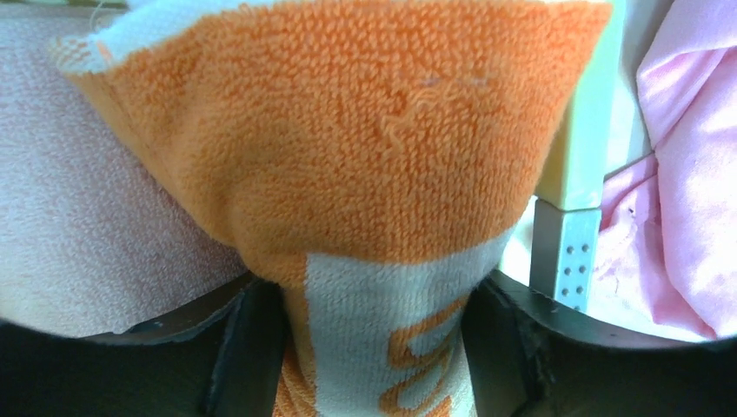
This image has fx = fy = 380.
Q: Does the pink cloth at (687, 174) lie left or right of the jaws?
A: Right.
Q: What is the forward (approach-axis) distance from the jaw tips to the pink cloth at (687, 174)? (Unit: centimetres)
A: Around 2.9 centimetres.
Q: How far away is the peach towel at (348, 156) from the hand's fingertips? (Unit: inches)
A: Around 3.2 inches.
